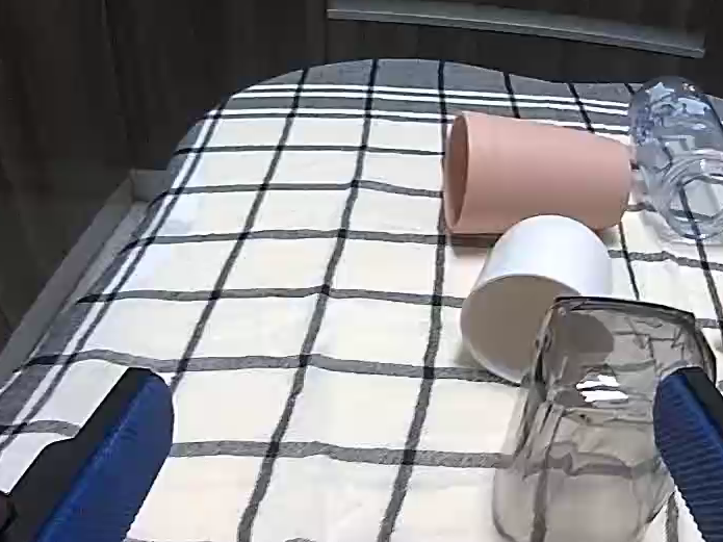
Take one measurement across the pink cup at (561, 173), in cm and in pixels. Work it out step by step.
True size ≈ 11.6 cm
Opposite edges: (444, 173), (630, 173)
Size in pixels = 630 - 444 = 186 px
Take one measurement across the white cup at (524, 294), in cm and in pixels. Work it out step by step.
True size ≈ 8.2 cm
Opposite edges: (468, 349), (591, 230)
Size in pixels = sqrt((591 - 468)^2 + (349 - 230)^2) = 171 px
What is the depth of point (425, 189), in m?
0.432
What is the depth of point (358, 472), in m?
0.252
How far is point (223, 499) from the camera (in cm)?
23.4
